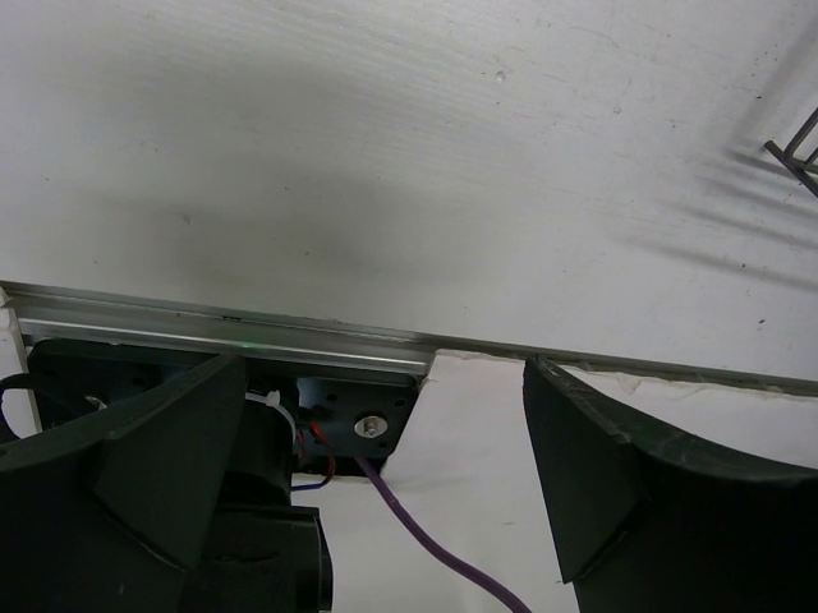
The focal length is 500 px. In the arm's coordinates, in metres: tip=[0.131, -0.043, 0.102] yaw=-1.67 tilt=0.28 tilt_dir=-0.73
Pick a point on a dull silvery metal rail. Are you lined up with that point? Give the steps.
Dull silvery metal rail: at (49, 313)
Where the gripper would land: (353, 220)
Offset right in the picture ~ -0.145 m
Offset up in the picture ~ -0.038 m
Picture right, in the arm's axes = (cos(yaw), sin(yaw)) = (cos(-1.67), sin(-1.67)) = (-0.099, -0.995)
Picture up, in the arm's axes = (-sin(yaw), cos(yaw)) = (0.995, -0.099)
Move = offset right * picture right + offset up * picture up = -0.145 * (-0.099, -0.995) + (-0.038) * (0.995, -0.099) = (-0.023, 0.148) m
New position = tip + move = (0.131, -0.043) + (-0.023, 0.148) = (0.108, 0.105) m
Length of the move = sqrt((-0.023)**2 + 0.148**2) = 0.150 m
Lined up (within 0.02 m)? 0.150 >= 0.02, so no
